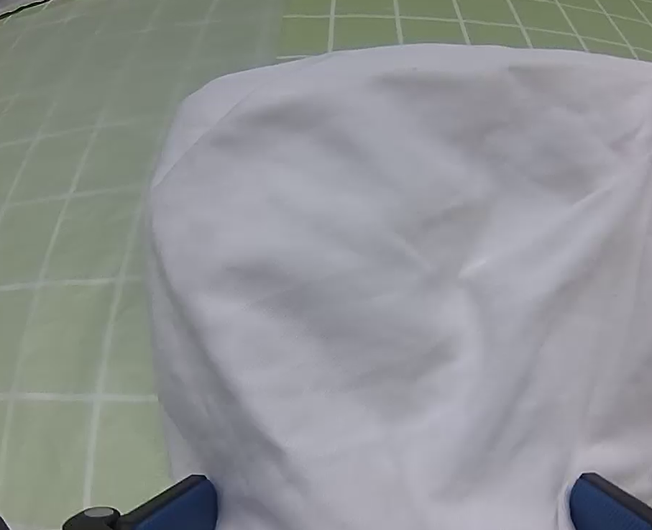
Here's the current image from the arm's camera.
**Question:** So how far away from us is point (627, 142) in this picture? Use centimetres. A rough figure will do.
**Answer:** roughly 14 centimetres

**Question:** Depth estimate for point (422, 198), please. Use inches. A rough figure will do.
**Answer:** roughly 6 inches

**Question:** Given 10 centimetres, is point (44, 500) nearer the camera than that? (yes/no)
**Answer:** no

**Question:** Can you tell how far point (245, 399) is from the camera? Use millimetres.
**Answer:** roughly 120 millimetres

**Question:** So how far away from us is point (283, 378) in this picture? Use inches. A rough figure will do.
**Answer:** roughly 5 inches

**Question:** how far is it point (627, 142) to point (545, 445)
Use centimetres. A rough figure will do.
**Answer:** roughly 9 centimetres

